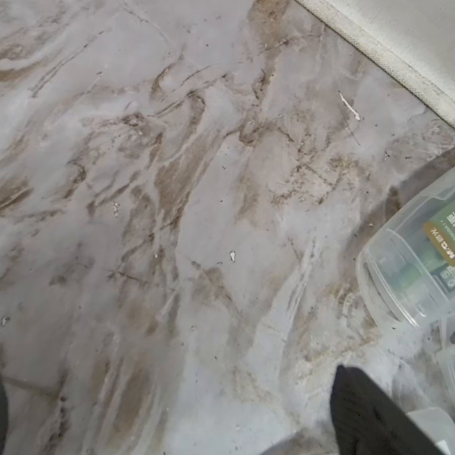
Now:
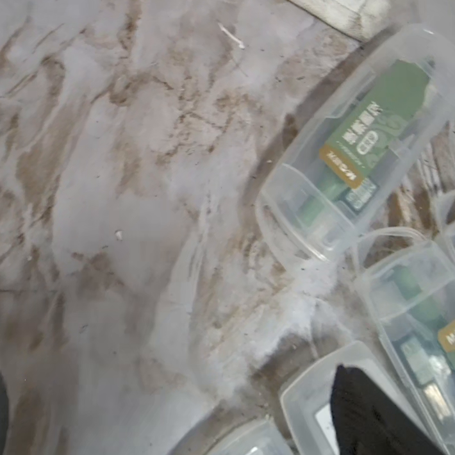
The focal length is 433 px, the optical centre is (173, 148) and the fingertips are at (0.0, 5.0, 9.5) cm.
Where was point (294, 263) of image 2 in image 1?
[386, 321]
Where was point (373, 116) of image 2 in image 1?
out of view
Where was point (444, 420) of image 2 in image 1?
out of view
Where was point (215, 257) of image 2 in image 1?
[313, 297]
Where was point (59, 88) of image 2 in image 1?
[198, 119]
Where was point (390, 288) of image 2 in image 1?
out of view
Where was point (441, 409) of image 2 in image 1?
out of view
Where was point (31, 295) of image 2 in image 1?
[153, 287]
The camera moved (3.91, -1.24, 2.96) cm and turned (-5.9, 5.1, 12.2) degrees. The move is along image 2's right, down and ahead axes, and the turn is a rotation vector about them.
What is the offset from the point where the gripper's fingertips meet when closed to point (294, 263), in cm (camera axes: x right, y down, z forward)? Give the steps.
In image 1: (386, 321)
Lens distortion: small
Corrected for the turn = (386, 321) rotated by (5.9, -5.1, -12.2) degrees = (360, 225)
Disparity in x = 360 − 294 = 66 px
Pixels from centre = 360 − 173 = 187 px
Depth = (focal length × move right − pixels from centre × move ahead) ÷ disparity = (433 × 3.91 − 187 × 2.96) ÷ 66 = (1693.03 − 553.52) ÷ 66 = 1139.51 ÷ 66 = 17.3 cm
Right of the camera ≈ 4.8 cm
Down from the camera ≈ 4.3 cm
From the fingertips = (right, down, depth) − fingertips = (4.8, 4.3, 17.3) − (0.0, 5.0, 9.5) = (4.8, -0.7, 7.8) cm
Between the fingers? no
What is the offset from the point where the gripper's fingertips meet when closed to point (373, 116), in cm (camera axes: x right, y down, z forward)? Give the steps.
In image 1: out of view, so can't triangulate
Estimated depth ≈ 19.8 cm
Right of the camera = (x − centre x) × depth ÷ focal length = (373 − 173) × 19.8 ÷ 433 = 9.1 cm
Down from the camera = (y − centre y) × depth ÷ focal length = (116 − 148) × 19.8 ÷ 433 = -1.5 cm
From the fingertips = (right, down, depth) − fingertips = (9.1, -1.5, 19.8) − (0.0, 5.0, 9.5) = (9.1, -6.5, 10.3) cm
Between the fingers? no
